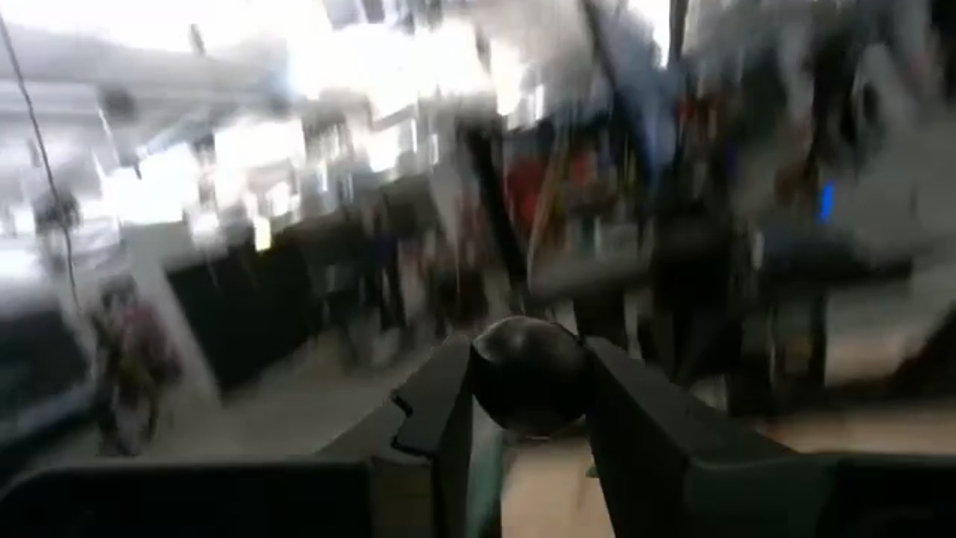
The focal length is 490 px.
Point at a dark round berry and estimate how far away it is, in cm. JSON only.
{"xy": [526, 372], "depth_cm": 9.5}
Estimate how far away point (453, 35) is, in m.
3.400
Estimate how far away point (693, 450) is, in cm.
6.1
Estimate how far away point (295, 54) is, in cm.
331.9
